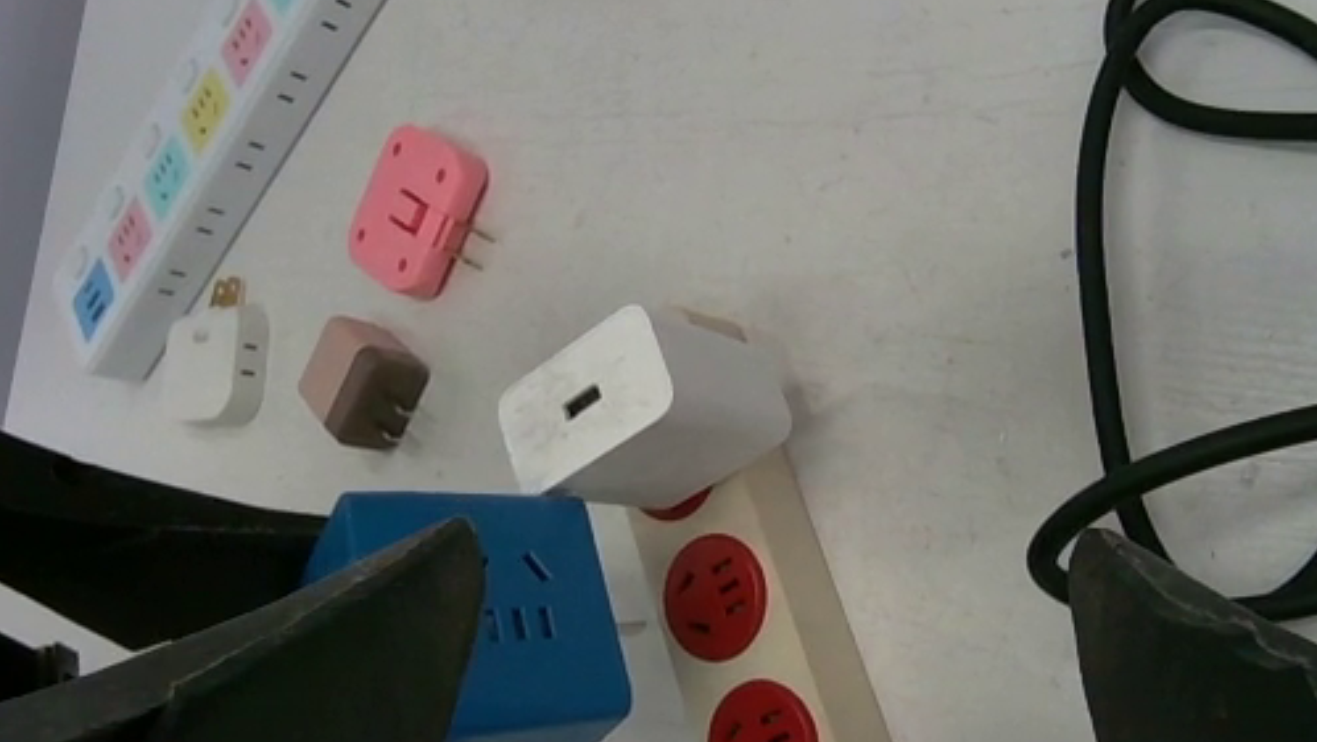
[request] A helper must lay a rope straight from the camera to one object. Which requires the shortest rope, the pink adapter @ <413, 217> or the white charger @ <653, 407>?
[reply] the white charger
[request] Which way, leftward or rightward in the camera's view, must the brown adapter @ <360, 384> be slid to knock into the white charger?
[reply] rightward
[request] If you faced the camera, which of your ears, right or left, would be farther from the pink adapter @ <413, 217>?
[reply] left
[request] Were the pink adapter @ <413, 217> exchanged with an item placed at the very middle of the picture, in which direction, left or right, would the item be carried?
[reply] left
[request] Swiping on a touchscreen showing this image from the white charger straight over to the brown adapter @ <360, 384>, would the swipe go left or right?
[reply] left
